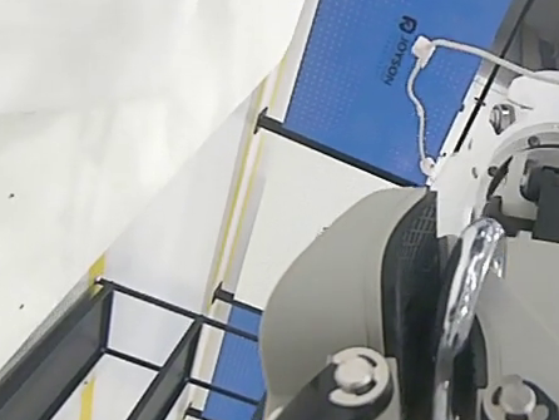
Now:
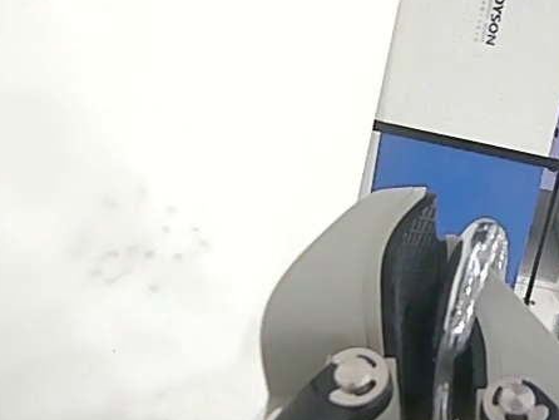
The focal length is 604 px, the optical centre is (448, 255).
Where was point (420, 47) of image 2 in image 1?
out of view
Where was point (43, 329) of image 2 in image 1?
out of view
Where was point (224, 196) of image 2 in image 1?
out of view
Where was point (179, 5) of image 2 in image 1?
out of view
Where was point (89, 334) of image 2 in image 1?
out of view
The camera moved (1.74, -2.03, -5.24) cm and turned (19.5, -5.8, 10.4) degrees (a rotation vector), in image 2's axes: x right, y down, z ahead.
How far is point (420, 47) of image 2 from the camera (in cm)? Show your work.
In image 1: out of view, so can't triangulate
Estimated depth ≈ 312.6 cm
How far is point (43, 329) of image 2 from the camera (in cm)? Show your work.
In image 1: out of view, so can't triangulate
Estimated depth ≈ 21.8 cm
